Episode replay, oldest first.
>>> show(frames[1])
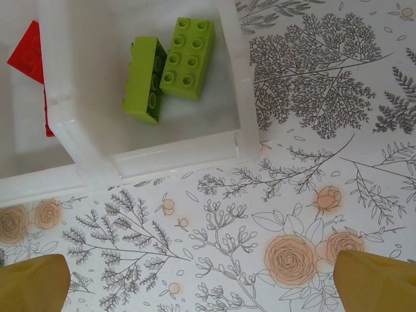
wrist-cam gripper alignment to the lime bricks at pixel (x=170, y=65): 0.023 m left; 0.052 m up
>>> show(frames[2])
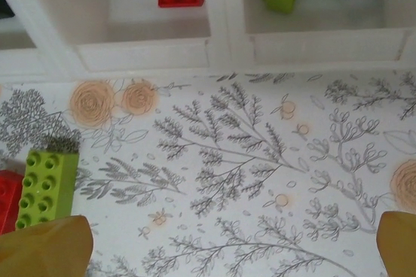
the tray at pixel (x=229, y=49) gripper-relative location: 0.001 m left; 0.031 m up; 0.117 m forward
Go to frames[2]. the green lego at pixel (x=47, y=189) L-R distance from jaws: 0.140 m left
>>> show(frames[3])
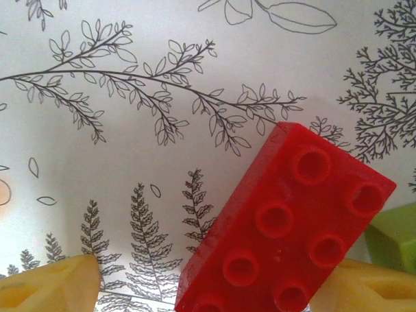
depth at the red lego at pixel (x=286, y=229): 0.068 m
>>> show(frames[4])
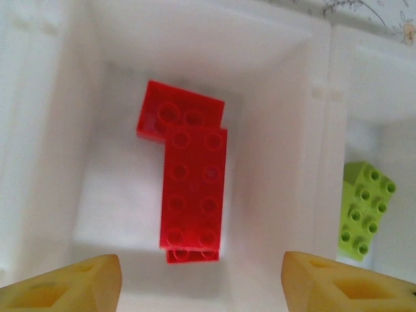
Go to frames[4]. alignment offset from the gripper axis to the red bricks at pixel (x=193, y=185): 0.003 m left; 0.004 m up
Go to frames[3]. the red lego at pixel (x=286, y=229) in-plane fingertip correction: 0.021 m right; 0.028 m up
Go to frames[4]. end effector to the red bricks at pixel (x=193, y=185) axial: 0.049 m
